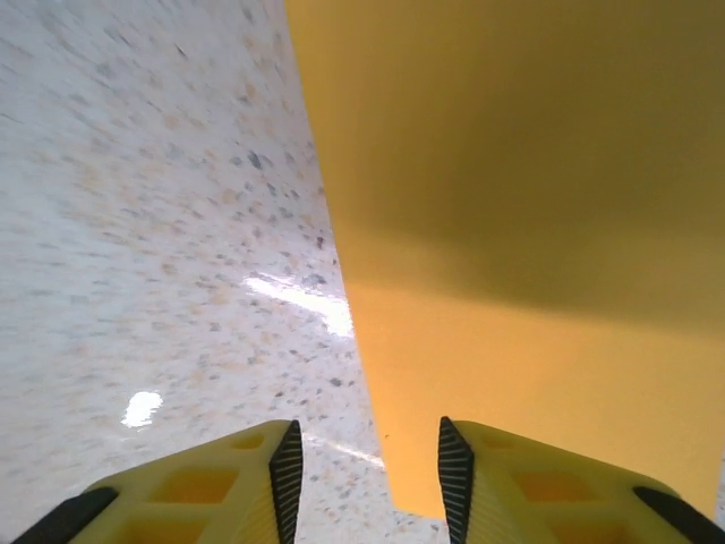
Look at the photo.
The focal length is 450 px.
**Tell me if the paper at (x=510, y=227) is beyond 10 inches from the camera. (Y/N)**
N.

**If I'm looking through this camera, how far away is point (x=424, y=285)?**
125 millimeters.

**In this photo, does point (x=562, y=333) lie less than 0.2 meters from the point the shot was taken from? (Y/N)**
Y.

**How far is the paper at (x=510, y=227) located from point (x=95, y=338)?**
158 millimeters.

